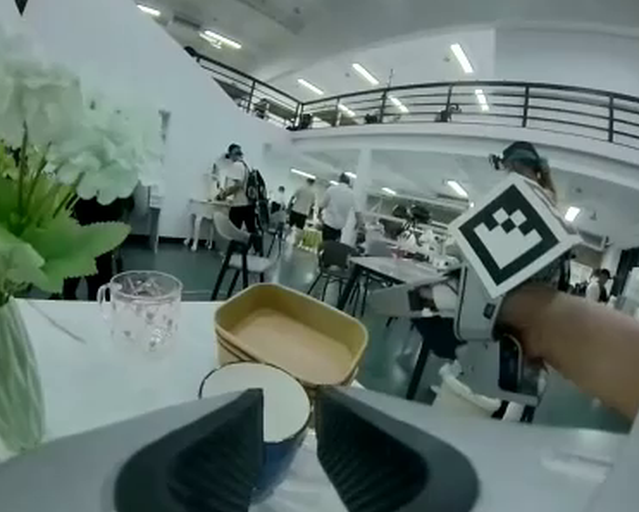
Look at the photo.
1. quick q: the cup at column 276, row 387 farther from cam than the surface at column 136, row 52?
No
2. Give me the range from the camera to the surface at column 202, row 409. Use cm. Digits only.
8.0
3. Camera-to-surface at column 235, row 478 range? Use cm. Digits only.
7.6
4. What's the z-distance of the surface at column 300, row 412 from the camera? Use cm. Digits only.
15.5
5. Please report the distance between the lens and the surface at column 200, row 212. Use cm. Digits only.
350.9
